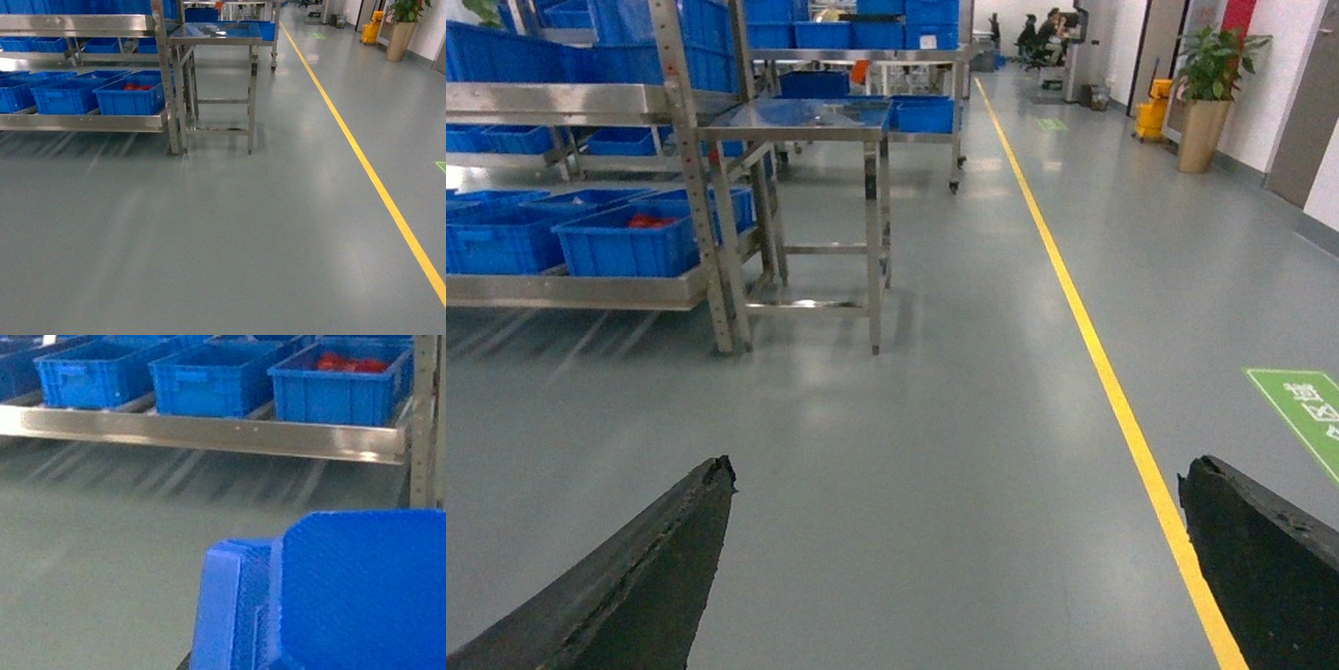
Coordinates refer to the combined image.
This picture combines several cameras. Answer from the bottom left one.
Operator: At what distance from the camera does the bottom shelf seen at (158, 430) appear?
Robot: 1.979 m
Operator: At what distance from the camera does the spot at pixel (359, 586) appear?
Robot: 0.067 m
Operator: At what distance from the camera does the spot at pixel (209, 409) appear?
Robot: 1.943 m
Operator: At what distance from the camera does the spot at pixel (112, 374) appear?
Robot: 2.077 m
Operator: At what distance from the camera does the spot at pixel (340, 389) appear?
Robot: 1.691 m
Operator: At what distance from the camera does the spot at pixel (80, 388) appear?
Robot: 2.148 m
